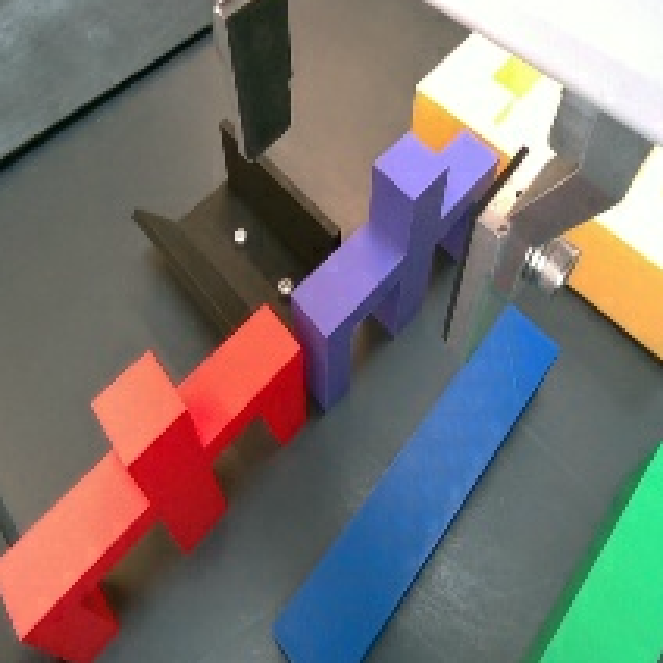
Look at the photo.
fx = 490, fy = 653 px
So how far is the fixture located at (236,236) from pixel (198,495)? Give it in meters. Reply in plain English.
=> Measured in 3D, the distance from the fixture located at (236,236) to pixel (198,495) is 0.16 m.
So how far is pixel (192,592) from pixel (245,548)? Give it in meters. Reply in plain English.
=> Measured in 3D, the distance from pixel (192,592) to pixel (245,548) is 0.03 m.
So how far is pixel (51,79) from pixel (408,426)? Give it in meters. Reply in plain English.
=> Measured in 3D, the distance from pixel (51,79) to pixel (408,426) is 0.38 m.
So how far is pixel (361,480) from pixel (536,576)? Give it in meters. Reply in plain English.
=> Measured in 3D, the distance from pixel (361,480) to pixel (536,576) is 0.11 m.
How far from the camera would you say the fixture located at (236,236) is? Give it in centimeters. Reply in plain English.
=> In camera coordinates, the fixture located at (236,236) has a depth of 36 cm.
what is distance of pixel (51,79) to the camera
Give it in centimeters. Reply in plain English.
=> Along the camera's viewing axis, pixel (51,79) is 42 cm out.
